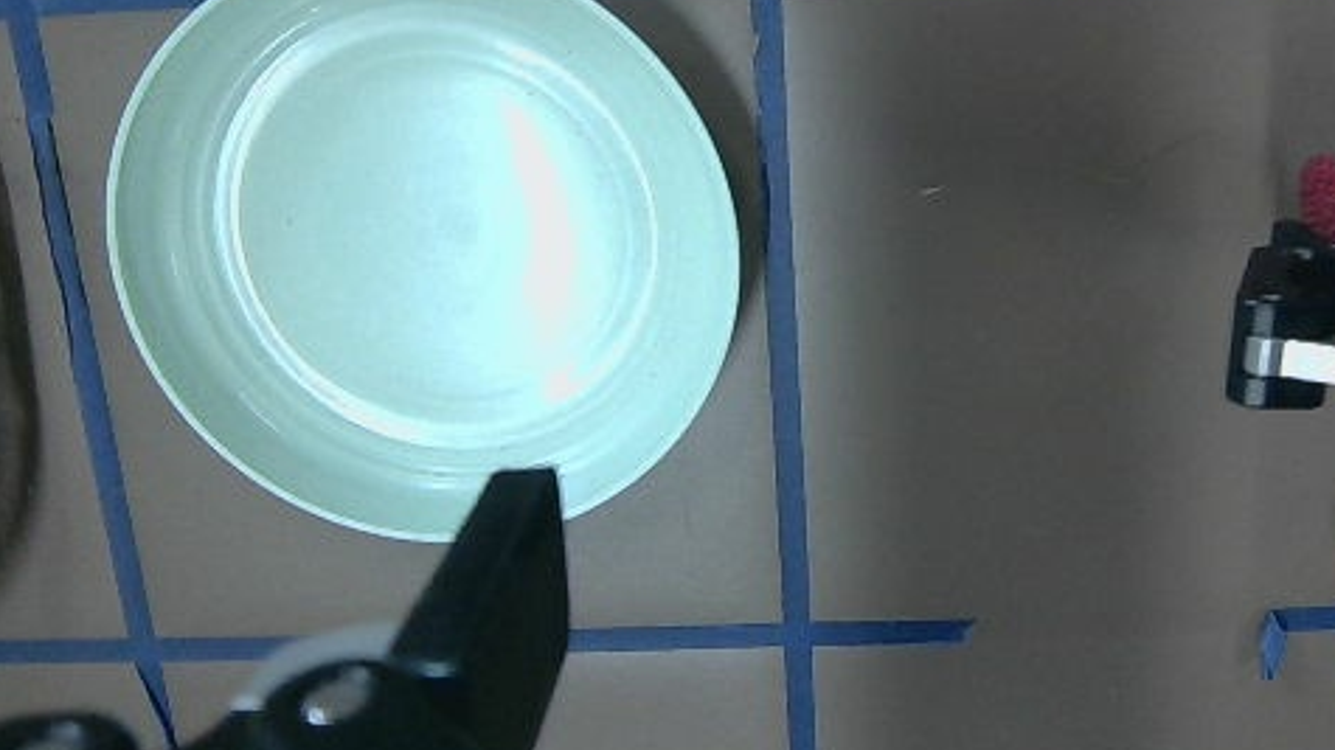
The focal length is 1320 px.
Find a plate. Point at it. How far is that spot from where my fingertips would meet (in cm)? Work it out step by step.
Where the fingertips would meet: pixel (954, 499), depth ≈ 15.9 cm
Plate: pixel (422, 228), depth ≈ 42.6 cm
Ahead = object depth − fingertip depth = 42.6 − 15.9 = 26.7 cm
Right of the fingertips ≈ -15.3 cm
Down from the fingertips ≈ -2.3 cm
Straight-line distance = √(ahead² + right² + down²) = √(26.7² + (-15.3)² + (-2.3)²) = 30.9 cm
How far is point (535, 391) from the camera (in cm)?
43.9
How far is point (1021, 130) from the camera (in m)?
0.42
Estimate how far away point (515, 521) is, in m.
0.13
